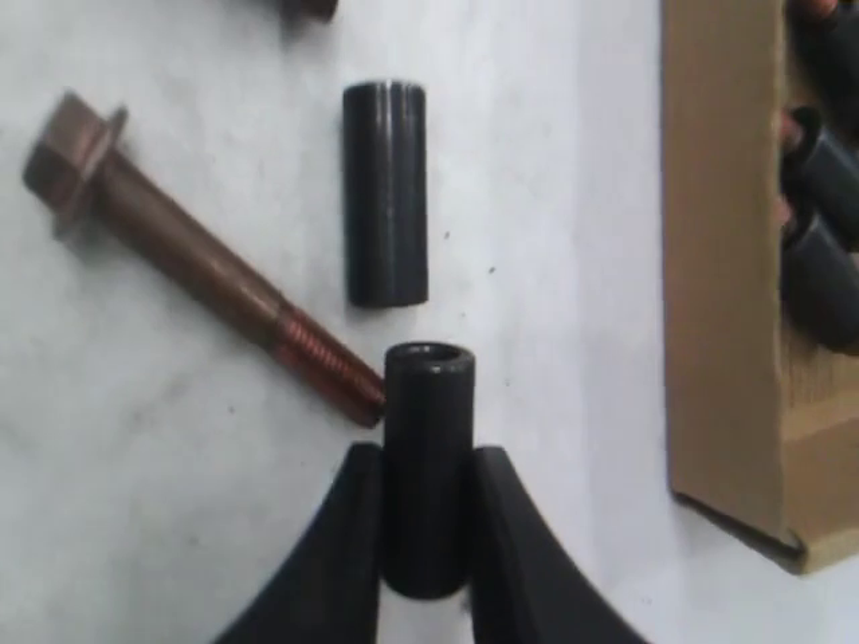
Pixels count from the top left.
Input: Could a parallel gripper set to 3 cm close around the smooth black tubular sleeve at pixel [426, 391]?
Output: Yes
Input: Before I go further, how long is the smooth black tubular sleeve at pixel [426, 391]? Reply in plain English.
Output: Judging from the image, the smooth black tubular sleeve at pixel [426, 391] is about 4.2 cm long.
Input: camera to the smooth black tubular sleeve at pixel [426, 391] distance pls
Reply in plain English.
Output: Along the camera's viewing axis, the smooth black tubular sleeve at pixel [426, 391] is 10.9 cm out.
